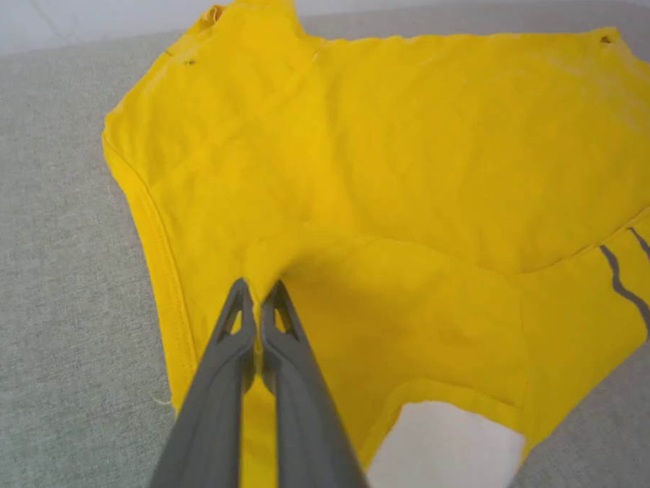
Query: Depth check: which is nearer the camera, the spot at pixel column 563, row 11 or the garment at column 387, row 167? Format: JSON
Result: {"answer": "garment at column 387, row 167"}
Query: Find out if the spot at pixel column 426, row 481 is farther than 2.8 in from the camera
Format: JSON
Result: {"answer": true}
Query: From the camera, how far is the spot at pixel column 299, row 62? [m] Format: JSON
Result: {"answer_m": 0.242}
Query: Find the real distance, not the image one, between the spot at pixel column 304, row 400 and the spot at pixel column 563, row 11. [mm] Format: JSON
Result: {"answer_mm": 561}
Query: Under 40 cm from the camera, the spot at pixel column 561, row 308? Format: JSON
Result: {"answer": true}
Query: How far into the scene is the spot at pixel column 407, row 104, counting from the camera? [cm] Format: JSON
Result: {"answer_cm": 24.6}
